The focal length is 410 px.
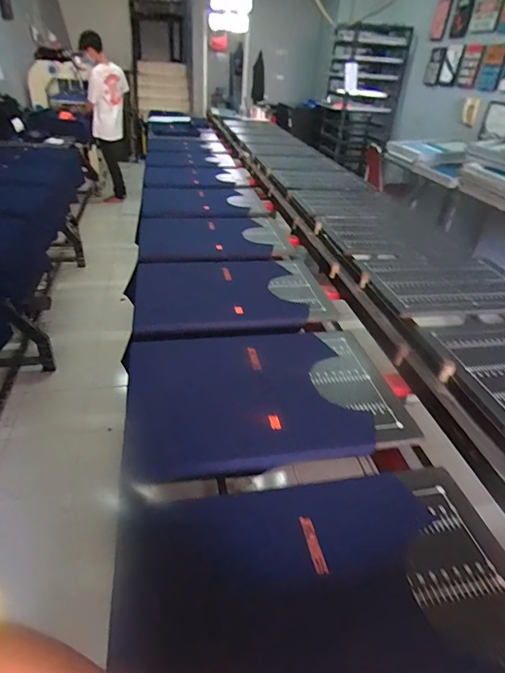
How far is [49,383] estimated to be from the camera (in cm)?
192.1

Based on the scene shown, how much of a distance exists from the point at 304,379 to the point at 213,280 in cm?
49.6

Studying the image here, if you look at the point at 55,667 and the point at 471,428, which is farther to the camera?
the point at 471,428

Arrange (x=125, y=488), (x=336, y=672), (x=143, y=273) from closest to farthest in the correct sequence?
(x=336, y=672) → (x=125, y=488) → (x=143, y=273)

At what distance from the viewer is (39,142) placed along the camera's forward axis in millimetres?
2420

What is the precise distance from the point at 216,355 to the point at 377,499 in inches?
19.67

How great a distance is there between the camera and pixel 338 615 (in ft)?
1.85

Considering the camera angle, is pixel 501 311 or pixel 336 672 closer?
pixel 336 672

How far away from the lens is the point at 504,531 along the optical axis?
0.68 metres

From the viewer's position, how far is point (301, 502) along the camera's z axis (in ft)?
2.23

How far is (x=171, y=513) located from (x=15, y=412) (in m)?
1.42

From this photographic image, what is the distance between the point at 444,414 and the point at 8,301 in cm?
179.5

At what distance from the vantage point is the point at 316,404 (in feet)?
2.94

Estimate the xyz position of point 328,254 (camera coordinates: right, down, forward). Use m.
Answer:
(0.311, -0.335, 1.666)

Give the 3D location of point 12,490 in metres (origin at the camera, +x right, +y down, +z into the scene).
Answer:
(-0.890, 0.571, 1.519)

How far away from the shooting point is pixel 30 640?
381 millimetres

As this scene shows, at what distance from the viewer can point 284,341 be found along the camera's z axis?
108.9 cm

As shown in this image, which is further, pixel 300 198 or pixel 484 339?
pixel 300 198

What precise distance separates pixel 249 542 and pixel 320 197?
188.8 cm

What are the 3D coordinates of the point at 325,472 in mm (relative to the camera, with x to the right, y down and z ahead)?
(139, 260, 779)

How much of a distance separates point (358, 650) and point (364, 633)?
22 mm

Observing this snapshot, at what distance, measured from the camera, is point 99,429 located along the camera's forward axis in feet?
5.85

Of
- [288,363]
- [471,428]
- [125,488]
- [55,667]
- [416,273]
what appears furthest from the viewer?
[416,273]
